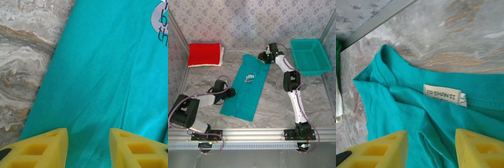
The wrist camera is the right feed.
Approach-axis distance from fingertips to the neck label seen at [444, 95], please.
31 mm
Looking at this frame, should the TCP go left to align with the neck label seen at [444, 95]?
no
